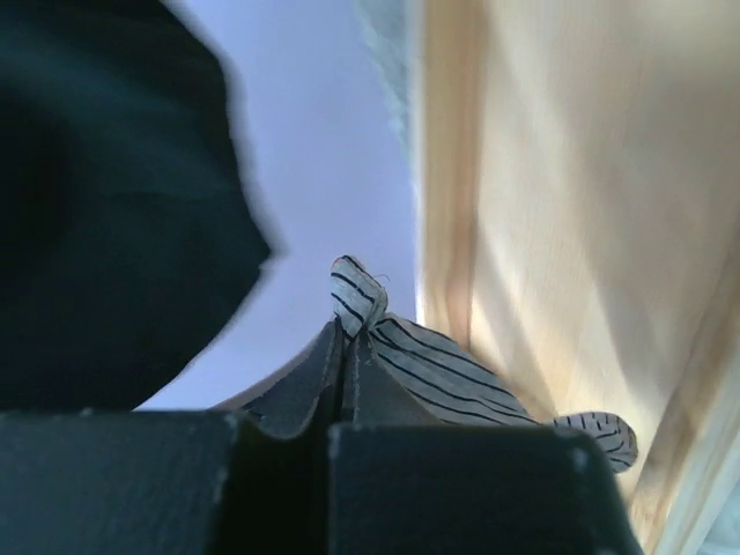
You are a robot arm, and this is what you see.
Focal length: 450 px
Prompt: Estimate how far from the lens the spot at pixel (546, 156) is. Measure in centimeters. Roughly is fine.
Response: ~27 centimeters

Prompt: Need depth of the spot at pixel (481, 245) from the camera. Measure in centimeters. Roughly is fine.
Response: ~36 centimeters

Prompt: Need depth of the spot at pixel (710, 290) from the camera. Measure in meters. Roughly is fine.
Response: ~0.20 meters

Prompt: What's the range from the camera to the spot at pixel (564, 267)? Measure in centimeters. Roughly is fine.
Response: ~28 centimeters

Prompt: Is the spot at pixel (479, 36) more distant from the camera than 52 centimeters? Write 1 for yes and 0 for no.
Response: 0

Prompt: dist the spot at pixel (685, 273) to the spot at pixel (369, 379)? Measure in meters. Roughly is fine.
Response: ~0.19 meters

